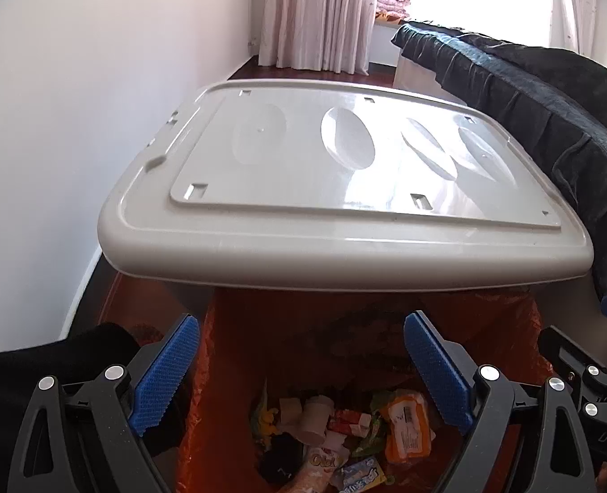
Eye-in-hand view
I'm trying to tell which is farther from the camera, the orange packet @ column 406, row 434 or the surface at column 370, row 31. -> Comparing the surface at column 370, row 31 and the orange packet @ column 406, row 434, the more distant object is the surface at column 370, row 31.
What's the distance to the grey plastic lid @ column 346, row 239 from the camera position? -> From the look of it, the grey plastic lid @ column 346, row 239 is 219 millimetres from the camera.
Work out which of the snack wrapper @ column 312, row 476 and the orange bag @ column 239, row 355 is closer to the camera. -> From the camera's viewpoint, the closer of the snack wrapper @ column 312, row 476 and the orange bag @ column 239, row 355 is the orange bag.
Estimate, in the real 3D scene, the distance from the orange packet @ column 406, row 434 to the orange bag @ column 239, row 355. -> The real-world distance between the orange packet @ column 406, row 434 and the orange bag @ column 239, row 355 is approximately 285 millimetres.
Of the white cup @ column 315, row 420 and the surface at column 121, row 52, which has the smaller depth? -> Out of the white cup @ column 315, row 420 and the surface at column 121, row 52, closest to the camera is the white cup @ column 315, row 420.
Would the surface at column 384, row 199 be more than 200 millimetres from the camera in this shot? -> Yes
Need the camera-distance difference: the surface at column 310, row 62 minus the surface at column 390, row 154. -> The difference in camera distance, the surface at column 310, row 62 minus the surface at column 390, row 154, is 1336 millimetres.
Estimate the camera's range to the surface at column 283, row 299. -> The distance between the lens and the surface at column 283, row 299 is 255 millimetres.
